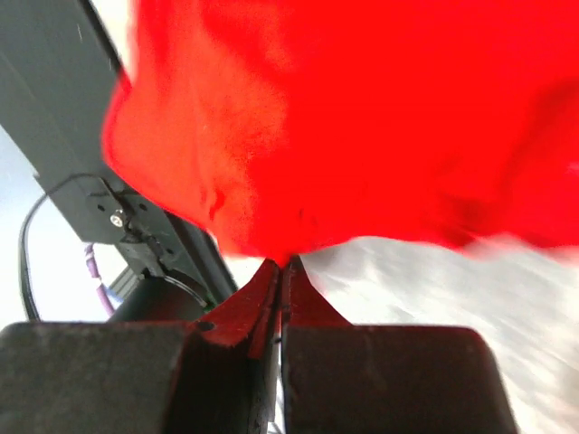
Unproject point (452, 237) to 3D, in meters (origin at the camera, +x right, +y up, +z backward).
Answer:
(0.076, -0.011, -0.173)

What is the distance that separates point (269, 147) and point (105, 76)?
0.103m

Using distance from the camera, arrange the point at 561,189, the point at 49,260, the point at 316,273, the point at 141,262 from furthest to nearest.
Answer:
the point at 49,260 → the point at 141,262 → the point at 316,273 → the point at 561,189

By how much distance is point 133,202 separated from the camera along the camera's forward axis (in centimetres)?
23.9

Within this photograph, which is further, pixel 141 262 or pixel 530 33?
pixel 141 262

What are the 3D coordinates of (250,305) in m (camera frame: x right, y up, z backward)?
(-0.012, -0.023, -0.089)

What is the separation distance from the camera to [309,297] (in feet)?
0.311

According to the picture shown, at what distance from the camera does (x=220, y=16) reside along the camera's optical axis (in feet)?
0.456

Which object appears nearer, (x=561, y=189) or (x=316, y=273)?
(x=561, y=189)

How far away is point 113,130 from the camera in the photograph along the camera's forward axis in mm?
205

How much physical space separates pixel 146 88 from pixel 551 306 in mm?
246

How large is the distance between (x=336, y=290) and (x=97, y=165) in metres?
0.181

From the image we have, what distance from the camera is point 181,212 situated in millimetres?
219

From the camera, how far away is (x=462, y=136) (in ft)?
0.465

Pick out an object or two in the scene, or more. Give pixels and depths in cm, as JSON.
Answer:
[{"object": "cloth", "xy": [380, 118], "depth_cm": 14.6}]

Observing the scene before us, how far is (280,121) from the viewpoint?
0.154m

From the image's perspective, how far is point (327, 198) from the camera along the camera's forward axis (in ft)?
0.563

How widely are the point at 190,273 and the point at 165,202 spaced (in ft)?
0.227
